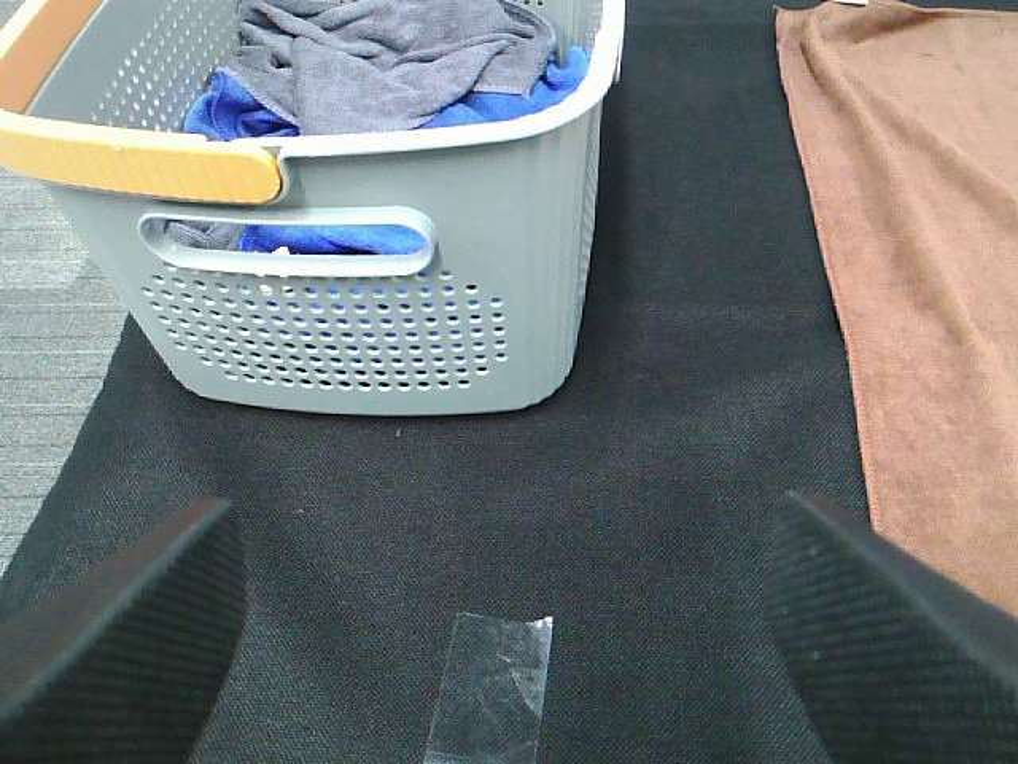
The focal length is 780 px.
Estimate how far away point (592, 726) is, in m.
0.321
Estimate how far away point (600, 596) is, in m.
0.355
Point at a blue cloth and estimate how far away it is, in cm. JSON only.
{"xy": [225, 112], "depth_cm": 48.7}
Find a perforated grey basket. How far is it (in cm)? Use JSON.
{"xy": [465, 327], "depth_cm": 35.4}
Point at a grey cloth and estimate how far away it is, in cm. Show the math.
Location: (366, 64)
Edges: (225, 66), (544, 66)
Span in pixels = 544 - 225 = 319 px
Physical span ≈ 21.0 cm
Depth = focal length · physical span / span in pixels = 780 · 21.0 / 319 = 51.3 cm
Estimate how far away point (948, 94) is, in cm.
57.2
